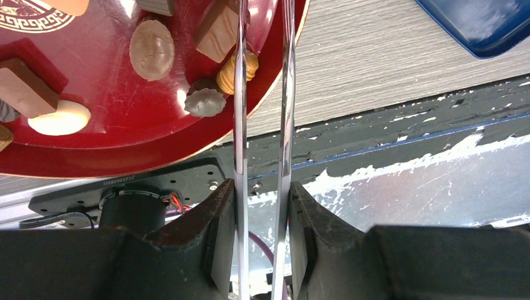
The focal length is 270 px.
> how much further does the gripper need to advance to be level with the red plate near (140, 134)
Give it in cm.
7.7 centimeters in the pointing direction.
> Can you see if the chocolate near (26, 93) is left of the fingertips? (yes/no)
Yes
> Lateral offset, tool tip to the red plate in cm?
Close to 10.4 centimeters to the left.
